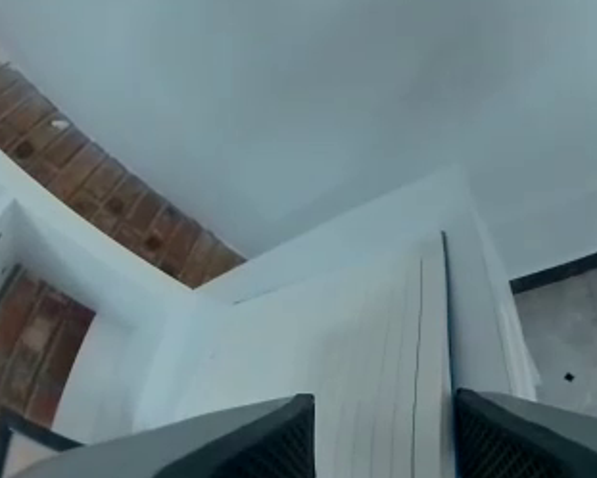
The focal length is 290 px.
Prompt: Estimate the distance from the camera to the point at (269, 196).
Response: About 662 millimetres

Prompt: Estimate the distance from the camera to the point at (258, 446).
Response: About 64 millimetres

Prompt: Estimate the distance from the camera to the point at (258, 169).
Response: About 613 millimetres

Prompt: Estimate the distance from the camera to the point at (390, 135).
Response: About 484 millimetres

Prompt: Estimate the distance from the camera to the point at (596, 358).
Response: About 477 millimetres

Prompt: Estimate the distance from the camera to the point at (158, 281).
Response: About 368 millimetres

Prompt: Depth to the point at (540, 185), please.
Response: About 459 millimetres

Prompt: How far does the point at (258, 446) sit from the point at (540, 185)?
Response: About 660 millimetres

